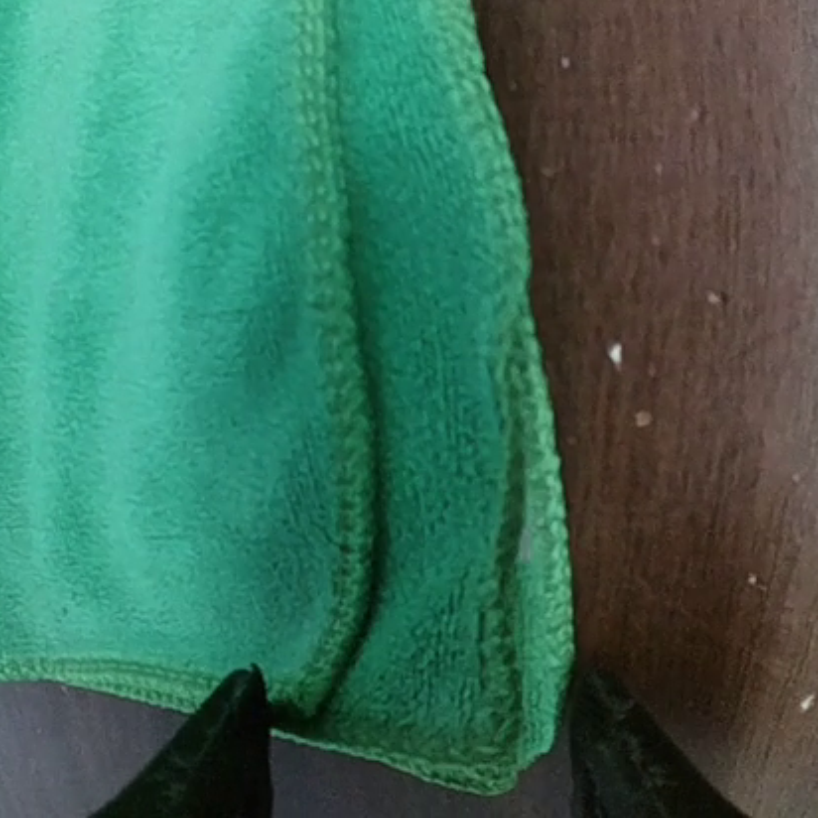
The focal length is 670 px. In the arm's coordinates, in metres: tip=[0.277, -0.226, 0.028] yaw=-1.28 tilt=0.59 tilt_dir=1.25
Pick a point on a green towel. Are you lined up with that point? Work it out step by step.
Green towel: pixel (207, 360)
Where the gripper would land: (435, 691)
Offset right in the picture ≈ -0.039 m
Offset up in the picture ≈ 0.051 m
Picture right, in the arm's axes = (cos(yaw), sin(yaw)) = (cos(-1.28), sin(-1.28)) = (0.287, -0.958)
Picture up, in the arm's axes = (-sin(yaw), cos(yaw)) = (0.958, 0.287)
Move = offset right × picture right + offset up × picture up = -0.039 × (0.287, -0.958) + 0.051 × (0.958, 0.287) = (0.038, 0.052) m
New position = tip + move = (0.277, -0.226) + (0.038, 0.052) = (0.315, -0.174) m
Length of the move = √(0.038² + 0.052²) = 0.064 m
Lined up (within 0.02 m)? 0.064 ≥ 0.02, so no
